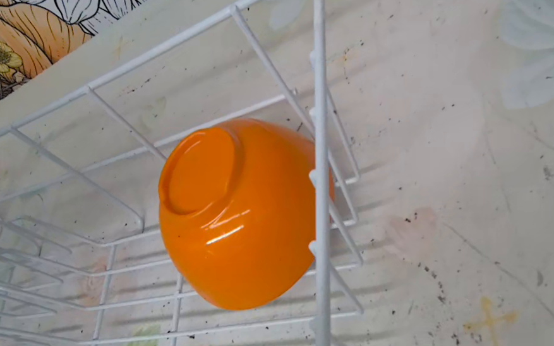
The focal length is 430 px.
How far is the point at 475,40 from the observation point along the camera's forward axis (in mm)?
278

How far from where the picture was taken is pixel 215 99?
40.4 centimetres

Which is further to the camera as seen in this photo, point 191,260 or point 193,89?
point 193,89

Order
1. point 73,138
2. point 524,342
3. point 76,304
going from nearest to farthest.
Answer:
point 524,342 < point 76,304 < point 73,138

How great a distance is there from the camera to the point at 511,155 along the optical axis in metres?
0.23

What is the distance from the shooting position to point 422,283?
22.7cm

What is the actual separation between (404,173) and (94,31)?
50.3 centimetres

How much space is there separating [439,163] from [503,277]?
7.6 centimetres

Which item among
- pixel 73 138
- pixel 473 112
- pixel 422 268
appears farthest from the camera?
pixel 73 138

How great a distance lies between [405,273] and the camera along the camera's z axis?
0.23 meters

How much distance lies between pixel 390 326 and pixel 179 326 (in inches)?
6.47

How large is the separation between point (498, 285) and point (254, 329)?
0.15 meters

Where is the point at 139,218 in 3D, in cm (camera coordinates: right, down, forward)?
(-11.9, 4.1, 38.6)

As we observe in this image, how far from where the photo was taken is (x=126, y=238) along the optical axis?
0.38 m

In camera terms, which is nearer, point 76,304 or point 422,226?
point 422,226

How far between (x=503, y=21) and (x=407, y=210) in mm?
130

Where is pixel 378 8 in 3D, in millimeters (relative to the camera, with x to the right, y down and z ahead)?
(79, -114, 339)

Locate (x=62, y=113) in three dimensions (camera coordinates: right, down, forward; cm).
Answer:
(-25.4, -6.1, 55.9)

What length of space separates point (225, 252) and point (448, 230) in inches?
4.96

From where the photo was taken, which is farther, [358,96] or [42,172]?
[42,172]

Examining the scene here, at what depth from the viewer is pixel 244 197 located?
22.5cm

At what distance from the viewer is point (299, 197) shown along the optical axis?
0.758ft

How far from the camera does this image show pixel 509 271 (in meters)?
0.20
